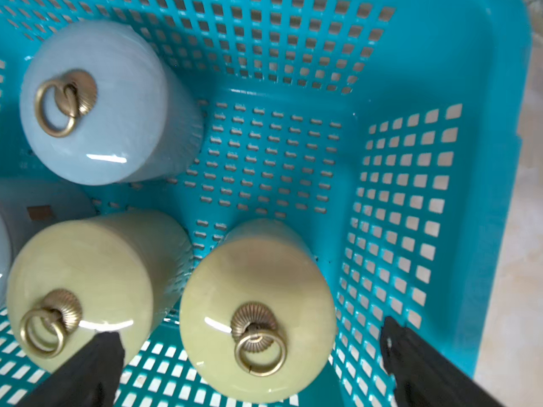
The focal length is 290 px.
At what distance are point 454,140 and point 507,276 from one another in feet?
0.525

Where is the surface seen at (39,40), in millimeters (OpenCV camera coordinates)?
(-184, -121, 207)

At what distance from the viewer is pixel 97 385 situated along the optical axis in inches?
3.23

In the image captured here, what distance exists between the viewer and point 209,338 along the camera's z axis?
0.142 metres

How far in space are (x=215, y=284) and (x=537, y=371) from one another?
0.266 metres

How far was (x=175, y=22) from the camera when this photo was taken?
162mm

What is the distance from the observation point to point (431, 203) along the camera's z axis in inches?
5.77

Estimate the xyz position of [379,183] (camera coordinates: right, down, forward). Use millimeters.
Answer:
(70, -13, 191)

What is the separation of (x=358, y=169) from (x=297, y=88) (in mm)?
73

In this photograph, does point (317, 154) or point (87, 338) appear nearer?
point (87, 338)

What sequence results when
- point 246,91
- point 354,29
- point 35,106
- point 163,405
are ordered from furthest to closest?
point 246,91, point 163,405, point 354,29, point 35,106

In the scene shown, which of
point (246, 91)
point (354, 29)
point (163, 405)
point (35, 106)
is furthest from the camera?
point (246, 91)

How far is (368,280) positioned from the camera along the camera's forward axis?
0.638 feet

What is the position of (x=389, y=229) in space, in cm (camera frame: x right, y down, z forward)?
(6.8, 1.4, 17.4)

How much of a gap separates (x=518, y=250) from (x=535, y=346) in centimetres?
7.1

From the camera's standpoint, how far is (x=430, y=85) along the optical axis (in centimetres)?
15.5

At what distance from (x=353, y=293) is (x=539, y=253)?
0.152 metres

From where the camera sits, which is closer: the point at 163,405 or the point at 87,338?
the point at 87,338

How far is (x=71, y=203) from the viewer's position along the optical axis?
20.2 cm

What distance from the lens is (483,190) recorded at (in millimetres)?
124

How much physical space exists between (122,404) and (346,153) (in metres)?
0.223

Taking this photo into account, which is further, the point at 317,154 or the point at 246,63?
the point at 317,154

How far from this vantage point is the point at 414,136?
0.166m
